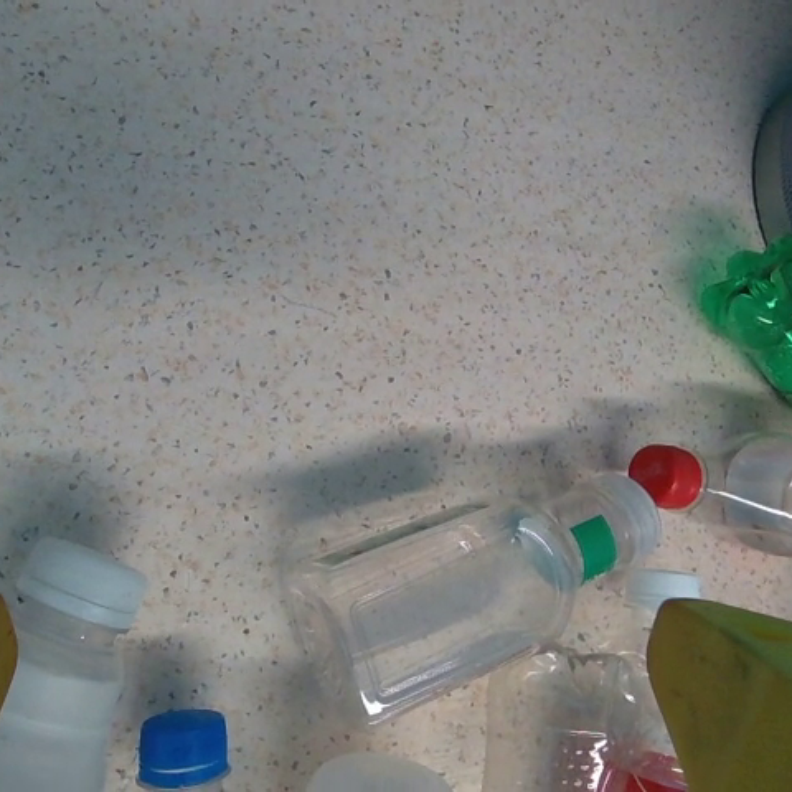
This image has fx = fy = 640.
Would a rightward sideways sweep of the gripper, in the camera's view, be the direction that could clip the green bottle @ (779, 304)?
Yes.
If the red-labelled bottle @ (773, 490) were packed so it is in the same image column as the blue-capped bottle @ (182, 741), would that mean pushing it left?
Yes.
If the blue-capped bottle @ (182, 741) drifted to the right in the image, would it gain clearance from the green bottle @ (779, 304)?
No.
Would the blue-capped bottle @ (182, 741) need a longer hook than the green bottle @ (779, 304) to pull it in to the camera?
No.
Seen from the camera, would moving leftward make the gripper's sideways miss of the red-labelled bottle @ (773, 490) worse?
Yes.
